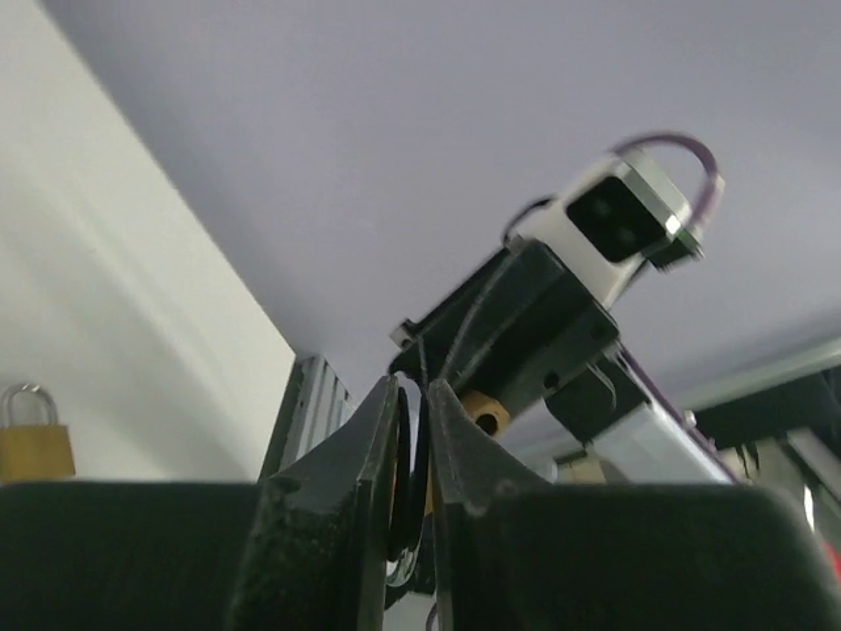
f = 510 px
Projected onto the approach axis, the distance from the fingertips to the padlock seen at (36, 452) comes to 4.2 cm.
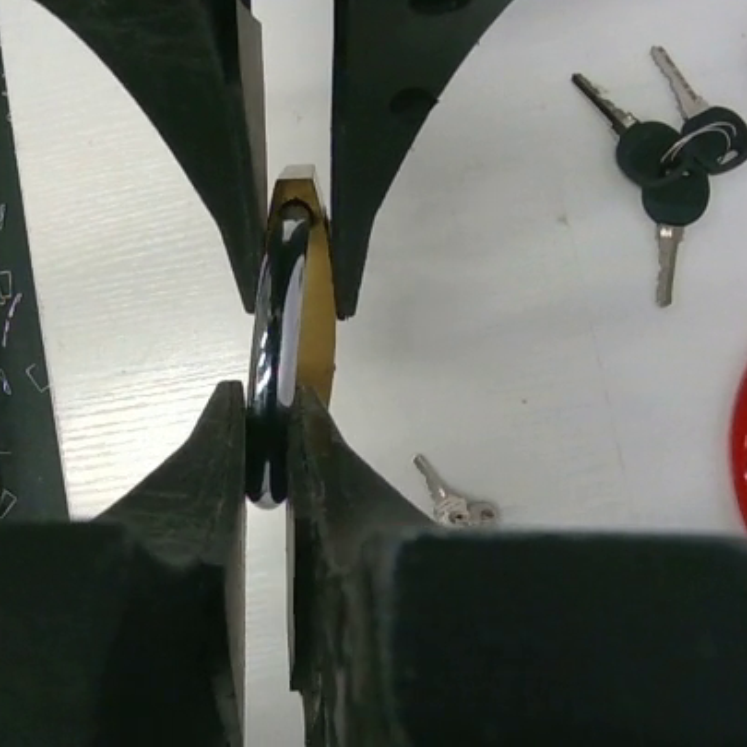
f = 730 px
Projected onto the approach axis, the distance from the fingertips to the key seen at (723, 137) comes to 17.0 cm.
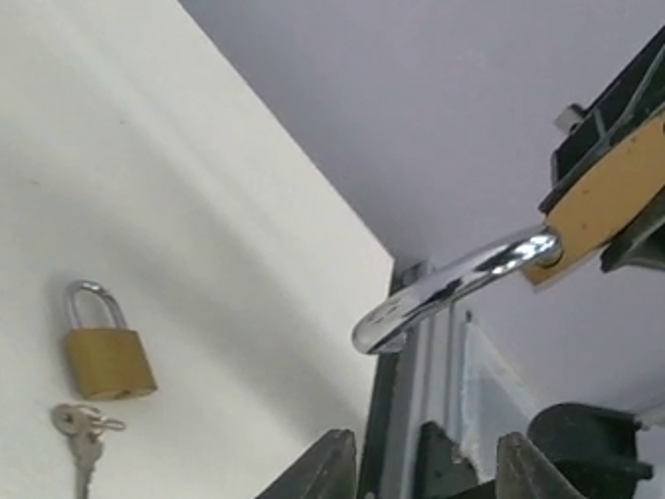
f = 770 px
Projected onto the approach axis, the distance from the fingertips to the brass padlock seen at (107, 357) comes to 13.4 cm.
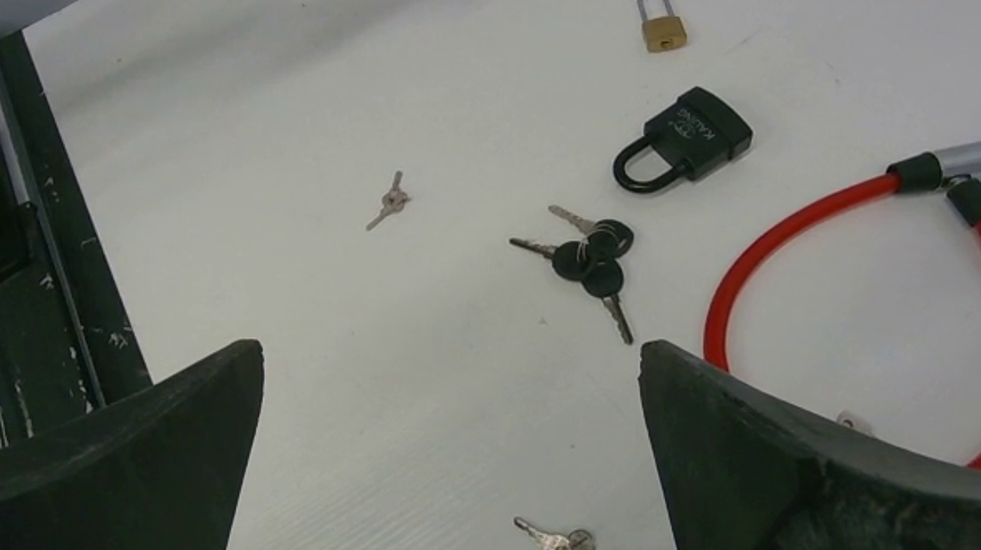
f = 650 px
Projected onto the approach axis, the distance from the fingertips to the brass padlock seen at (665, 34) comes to 38.6 cm.
